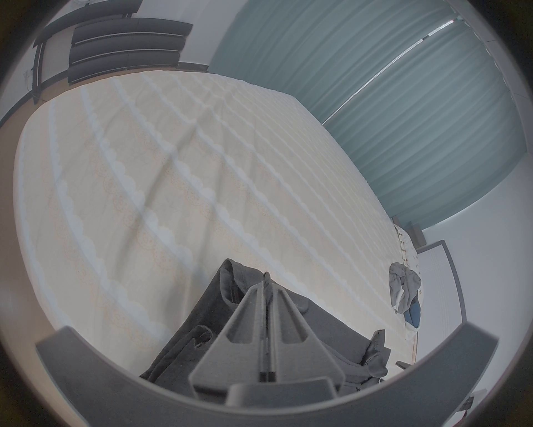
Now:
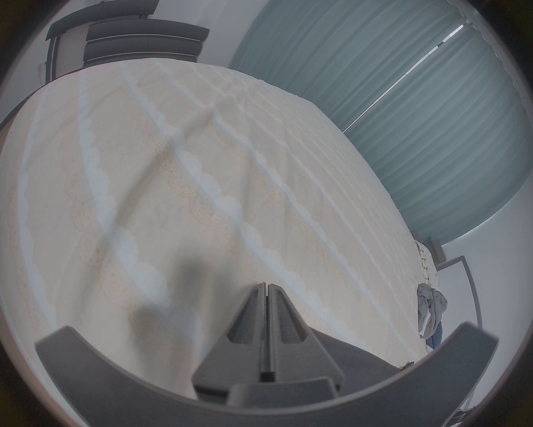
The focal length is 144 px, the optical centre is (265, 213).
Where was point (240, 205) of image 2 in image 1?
[215, 193]
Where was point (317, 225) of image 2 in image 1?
[272, 205]
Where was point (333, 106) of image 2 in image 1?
[314, 98]
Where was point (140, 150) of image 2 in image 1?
[150, 162]
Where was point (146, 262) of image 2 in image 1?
[163, 226]
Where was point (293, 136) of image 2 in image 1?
[261, 137]
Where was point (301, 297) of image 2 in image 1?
[256, 250]
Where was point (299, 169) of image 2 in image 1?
[262, 165]
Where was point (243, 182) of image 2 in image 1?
[217, 179]
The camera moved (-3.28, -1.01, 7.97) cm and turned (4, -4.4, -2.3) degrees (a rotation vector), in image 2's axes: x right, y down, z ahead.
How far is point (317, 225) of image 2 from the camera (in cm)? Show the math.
Same point in image 1: (272, 205)
Lens distortion: small
With the camera's turn undone = (272, 205) rotated by (-4, 4.4, 2.3) degrees = (283, 216)
Disparity in x = 283 - 317 = -34 px
Pixels from centre = 283 - 265 = 18 px
Depth = (focal length × move right - pixels from centre × move ahead) / disparity = (144 × (-3.28) - 18 × 7.97) / (-34) = (-472.32 - 143.46) / (-34) = -615.78 / (-34) = 18.1 cm
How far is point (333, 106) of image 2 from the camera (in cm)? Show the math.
Same point in image 1: (314, 98)
Lens distortion: too large to triangulate
Depth ≈ 113.6 cm
